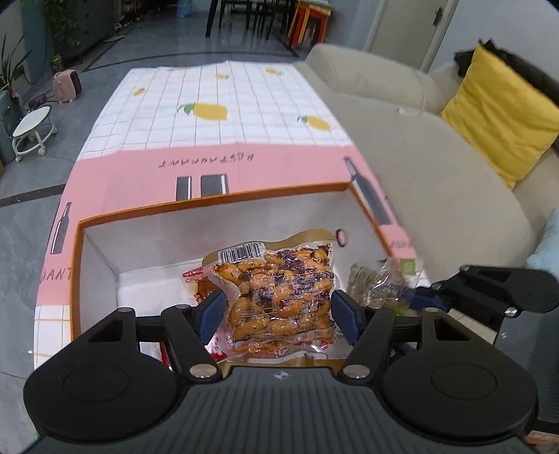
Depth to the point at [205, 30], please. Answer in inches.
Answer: 94.8 inches
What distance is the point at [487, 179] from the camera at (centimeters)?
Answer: 60.8 centimeters
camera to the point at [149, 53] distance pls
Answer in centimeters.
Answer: 177.8 centimeters
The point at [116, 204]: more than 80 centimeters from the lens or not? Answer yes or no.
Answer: no
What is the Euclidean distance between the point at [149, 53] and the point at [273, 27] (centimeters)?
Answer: 183.8 centimeters
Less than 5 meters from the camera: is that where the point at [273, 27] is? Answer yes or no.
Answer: yes
